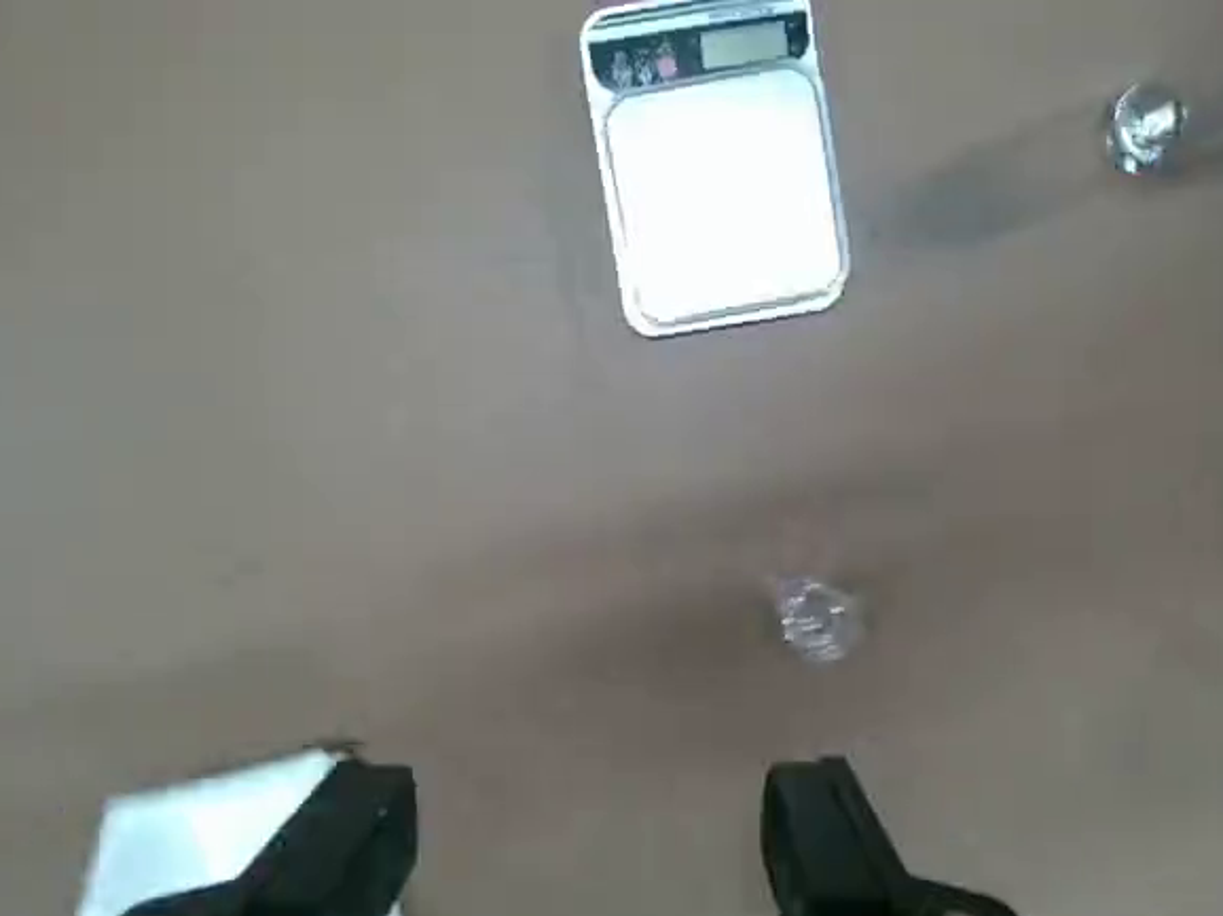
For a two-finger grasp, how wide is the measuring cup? Something like 6.4 centimetres.
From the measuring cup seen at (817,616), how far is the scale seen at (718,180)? Roughly 30.9 centimetres in a straight line.
